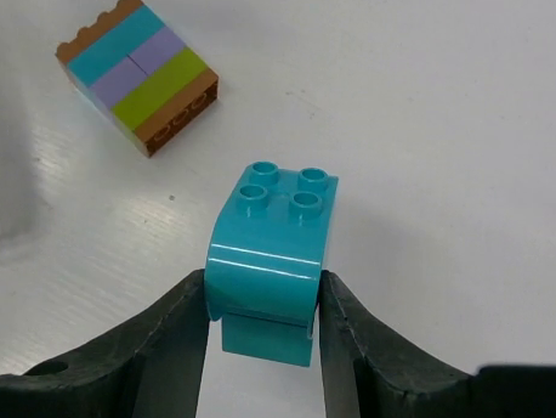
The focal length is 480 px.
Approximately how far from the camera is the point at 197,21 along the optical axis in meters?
0.335

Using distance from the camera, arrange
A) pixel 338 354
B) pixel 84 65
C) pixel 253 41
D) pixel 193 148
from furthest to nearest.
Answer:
pixel 253 41, pixel 193 148, pixel 84 65, pixel 338 354

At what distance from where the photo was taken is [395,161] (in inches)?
13.22

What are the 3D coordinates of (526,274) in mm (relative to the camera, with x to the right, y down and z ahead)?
(176, 46, 333)

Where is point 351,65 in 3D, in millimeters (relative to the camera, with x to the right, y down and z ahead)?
(53, -103, 346)

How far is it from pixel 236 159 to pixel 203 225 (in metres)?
0.049

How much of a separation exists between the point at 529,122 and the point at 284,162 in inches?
7.55

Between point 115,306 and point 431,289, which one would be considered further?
point 431,289

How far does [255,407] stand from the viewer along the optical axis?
0.945 feet

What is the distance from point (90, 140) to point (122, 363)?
25.8cm

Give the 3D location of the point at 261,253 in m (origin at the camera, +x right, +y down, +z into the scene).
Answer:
(-0.005, 0.013, 0.135)

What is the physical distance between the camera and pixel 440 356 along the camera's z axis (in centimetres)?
31.2

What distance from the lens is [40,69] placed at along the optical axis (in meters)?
0.312

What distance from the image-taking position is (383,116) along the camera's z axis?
0.341 metres

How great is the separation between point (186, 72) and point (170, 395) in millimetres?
235

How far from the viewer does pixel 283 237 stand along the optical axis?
0.463 feet

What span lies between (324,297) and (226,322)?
38 mm

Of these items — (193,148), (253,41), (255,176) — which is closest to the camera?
(255,176)

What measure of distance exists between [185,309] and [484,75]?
330mm

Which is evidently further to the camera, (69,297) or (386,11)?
(386,11)

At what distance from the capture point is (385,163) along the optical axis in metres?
0.334

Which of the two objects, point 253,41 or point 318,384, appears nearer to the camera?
point 318,384

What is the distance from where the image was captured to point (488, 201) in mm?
340
